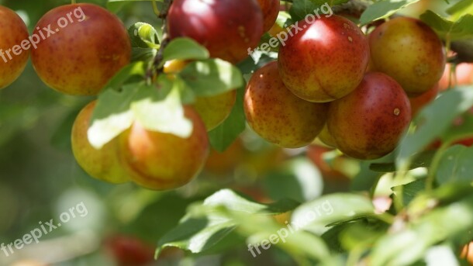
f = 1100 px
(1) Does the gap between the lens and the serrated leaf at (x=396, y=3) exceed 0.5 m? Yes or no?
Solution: No
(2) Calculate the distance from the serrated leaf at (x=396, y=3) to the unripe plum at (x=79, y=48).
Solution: 0.099 m
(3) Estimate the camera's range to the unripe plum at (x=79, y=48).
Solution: 0.310 m
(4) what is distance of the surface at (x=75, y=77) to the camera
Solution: 0.312 m
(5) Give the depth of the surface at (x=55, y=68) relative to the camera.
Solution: 0.313 m
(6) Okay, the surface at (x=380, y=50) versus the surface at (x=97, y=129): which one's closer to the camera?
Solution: The surface at (x=97, y=129)
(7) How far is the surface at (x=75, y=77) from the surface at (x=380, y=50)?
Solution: 0.105 m
